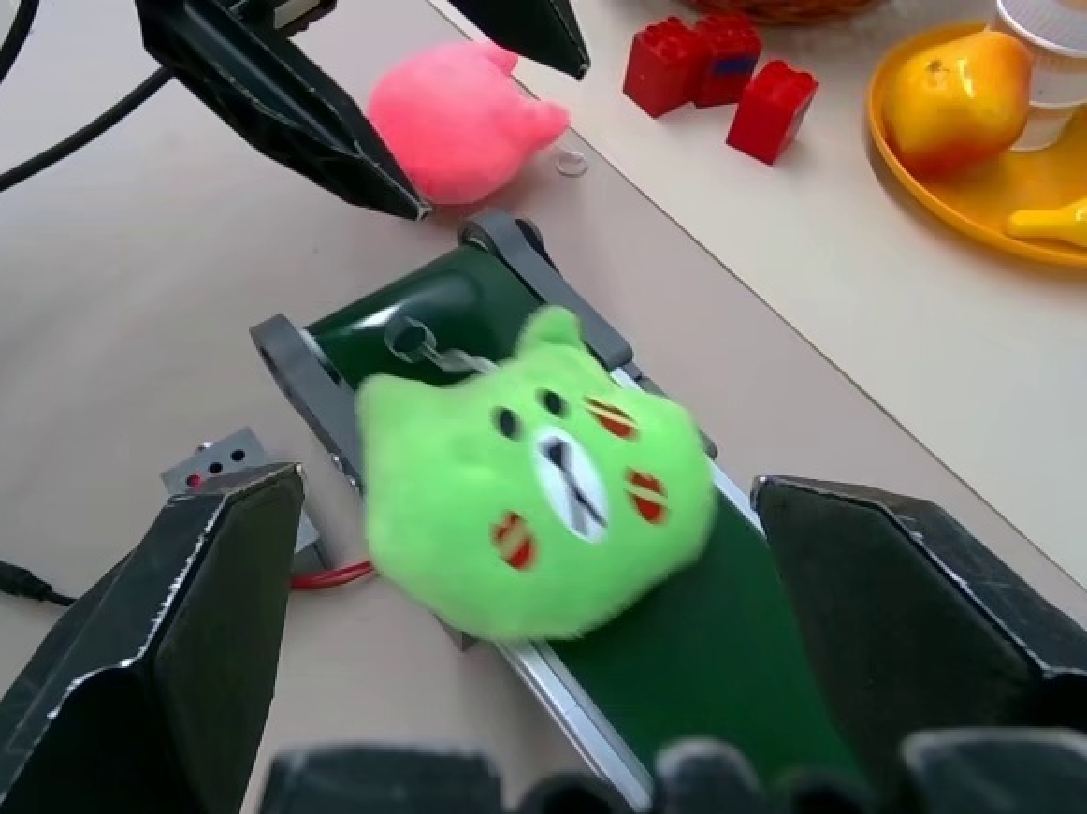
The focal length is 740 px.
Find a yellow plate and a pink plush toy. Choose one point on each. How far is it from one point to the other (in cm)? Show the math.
Yellow plate: pixel (971, 201), depth ≈ 39.7 cm
Pink plush toy: pixel (448, 111), depth ≈ 36.1 cm
Gap in the image plane ≈ 28.4 cm
Depth gap = 39.7 - 36.1 = 3.6 cm
Distance = sqrt(gap in the image plane^2 + depth gap^2) = sqrt(28.4^2 + 3.6^2) = 28.6 cm
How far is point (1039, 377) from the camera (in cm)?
35.3
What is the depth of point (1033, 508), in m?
0.32
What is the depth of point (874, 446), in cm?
33.4
